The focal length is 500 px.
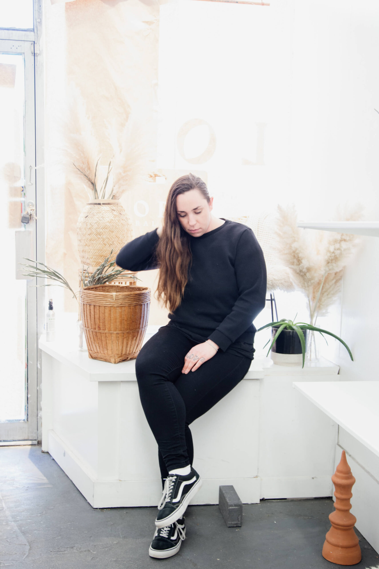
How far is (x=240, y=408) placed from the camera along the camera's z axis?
6.61 feet

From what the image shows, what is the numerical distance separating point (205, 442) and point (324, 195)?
48.3 inches

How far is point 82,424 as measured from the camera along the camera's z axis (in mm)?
2141

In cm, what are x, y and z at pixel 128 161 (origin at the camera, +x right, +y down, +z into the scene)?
(-27, -54, 220)

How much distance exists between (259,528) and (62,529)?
0.73m

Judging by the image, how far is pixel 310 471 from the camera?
2113mm

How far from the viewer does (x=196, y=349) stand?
183cm

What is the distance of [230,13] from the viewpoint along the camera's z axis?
8.52 feet

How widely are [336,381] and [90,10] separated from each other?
7.05 ft

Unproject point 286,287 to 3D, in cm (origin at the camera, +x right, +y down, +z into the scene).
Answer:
(43, 1, 221)

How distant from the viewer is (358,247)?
2.02 metres

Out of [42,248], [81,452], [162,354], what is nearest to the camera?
[162,354]

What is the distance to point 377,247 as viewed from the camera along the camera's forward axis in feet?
6.15

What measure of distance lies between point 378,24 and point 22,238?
1.84 metres

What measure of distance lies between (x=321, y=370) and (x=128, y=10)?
1981mm

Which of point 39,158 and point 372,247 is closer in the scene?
point 372,247

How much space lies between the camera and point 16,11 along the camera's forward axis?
8.07 ft

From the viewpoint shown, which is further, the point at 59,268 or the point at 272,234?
the point at 59,268

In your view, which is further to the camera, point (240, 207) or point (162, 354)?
point (240, 207)

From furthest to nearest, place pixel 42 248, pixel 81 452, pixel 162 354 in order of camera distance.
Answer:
pixel 42 248
pixel 81 452
pixel 162 354

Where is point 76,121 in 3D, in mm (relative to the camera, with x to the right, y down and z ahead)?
(-488, -704, 2154)

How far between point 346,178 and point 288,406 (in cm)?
99

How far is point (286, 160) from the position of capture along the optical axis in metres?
2.71
